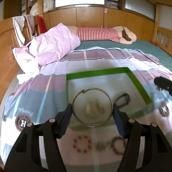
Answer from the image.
Q1. The striped plush toy at (105, 34) — depth?
(1) 815 millimetres
(2) 374 millimetres
A1. 1

Q2. Can you tell how far the crumpled lilac pillow at (52, 43) is from the camera?
(1) 702 millimetres
(2) 490 millimetres
A2. 2

Q3. The shallow rectangular green cardboard box at (138, 84) is how far from the camera?
(1) 276 millimetres
(2) 549 millimetres
A3. 1

Q4. Say the depth of pixel (121, 82).
(1) 658 millimetres
(2) 367 millimetres
A4. 2

